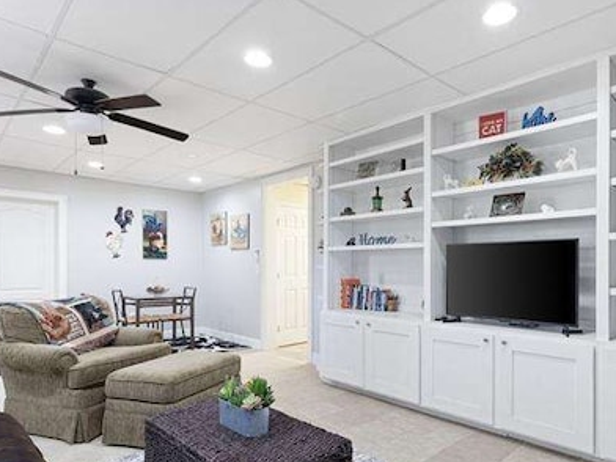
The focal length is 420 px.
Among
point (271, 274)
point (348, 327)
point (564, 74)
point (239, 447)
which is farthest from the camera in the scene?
point (271, 274)

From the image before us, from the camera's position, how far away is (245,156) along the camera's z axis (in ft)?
16.9

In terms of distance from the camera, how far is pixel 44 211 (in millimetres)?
6415

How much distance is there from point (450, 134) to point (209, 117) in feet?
6.94

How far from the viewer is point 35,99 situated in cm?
366

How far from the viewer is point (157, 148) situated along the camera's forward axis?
4.94m

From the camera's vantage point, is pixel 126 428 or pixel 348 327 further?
pixel 348 327

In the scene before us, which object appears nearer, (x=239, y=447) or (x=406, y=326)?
(x=239, y=447)

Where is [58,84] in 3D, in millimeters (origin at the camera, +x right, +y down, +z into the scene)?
(-1754, -1034, 3350)

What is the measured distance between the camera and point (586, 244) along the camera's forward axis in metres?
2.72

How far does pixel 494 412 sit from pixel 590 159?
6.29 ft

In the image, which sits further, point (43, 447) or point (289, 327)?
point (289, 327)

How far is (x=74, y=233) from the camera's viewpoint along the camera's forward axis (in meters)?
6.46

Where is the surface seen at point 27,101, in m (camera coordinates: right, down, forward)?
(-2.18, -1.00, 3.71)

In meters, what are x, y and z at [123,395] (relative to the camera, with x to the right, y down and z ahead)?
(-1.20, 1.10, 2.86)

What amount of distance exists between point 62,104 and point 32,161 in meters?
2.42

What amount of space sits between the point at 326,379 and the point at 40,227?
15.4 ft

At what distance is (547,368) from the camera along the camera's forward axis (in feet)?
8.13

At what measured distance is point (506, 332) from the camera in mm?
2741

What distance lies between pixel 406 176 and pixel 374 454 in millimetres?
2386

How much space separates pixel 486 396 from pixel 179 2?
305 cm

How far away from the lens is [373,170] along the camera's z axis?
14.1ft

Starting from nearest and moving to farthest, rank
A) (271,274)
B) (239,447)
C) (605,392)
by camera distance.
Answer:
1. (239,447)
2. (605,392)
3. (271,274)
